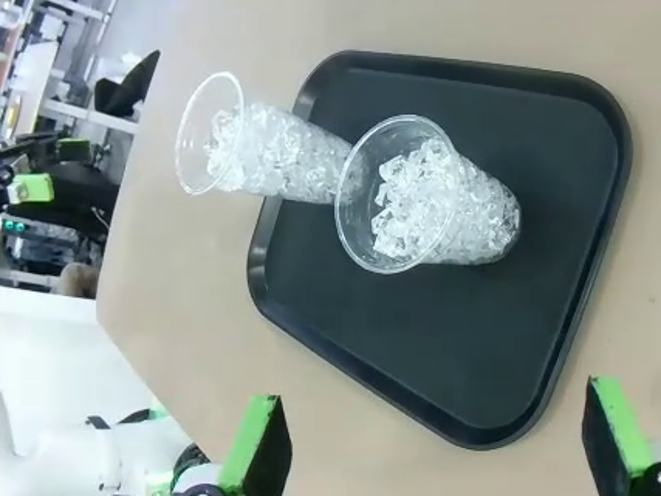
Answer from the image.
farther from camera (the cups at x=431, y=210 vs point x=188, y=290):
point x=188, y=290
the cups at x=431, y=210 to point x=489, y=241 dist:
61 millimetres
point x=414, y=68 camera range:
480 millimetres
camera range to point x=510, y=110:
397 millimetres
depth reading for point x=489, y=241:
343 millimetres
